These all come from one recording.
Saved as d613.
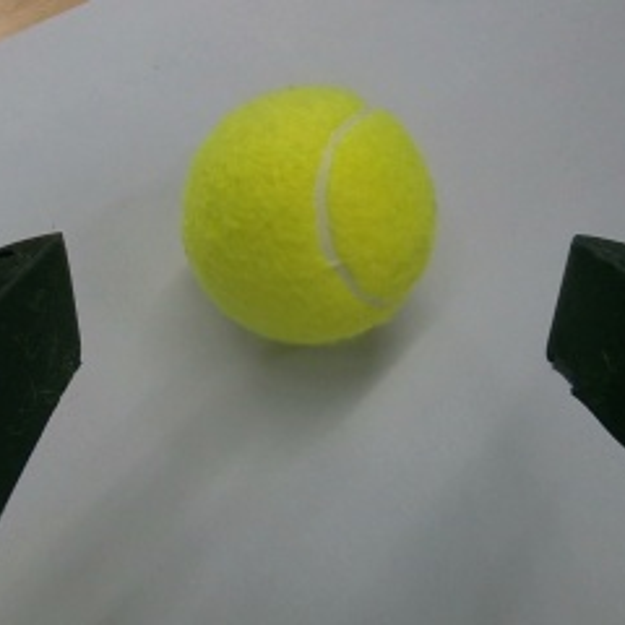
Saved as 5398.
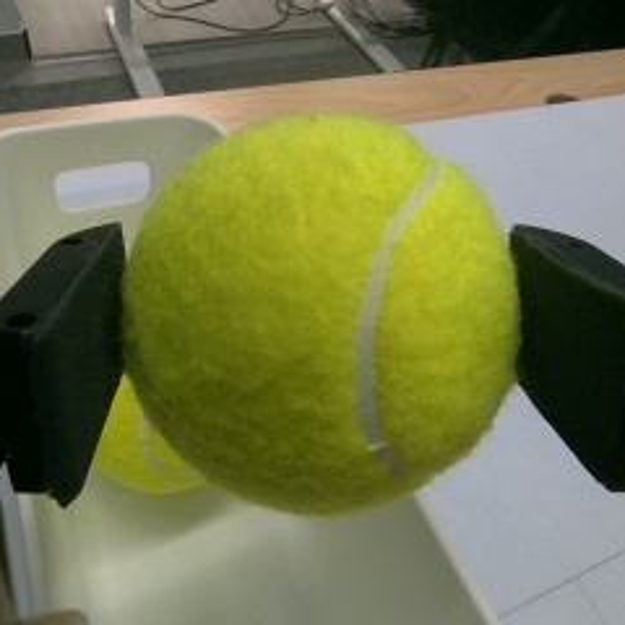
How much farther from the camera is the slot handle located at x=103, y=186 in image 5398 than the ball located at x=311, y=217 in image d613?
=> 22 centimetres
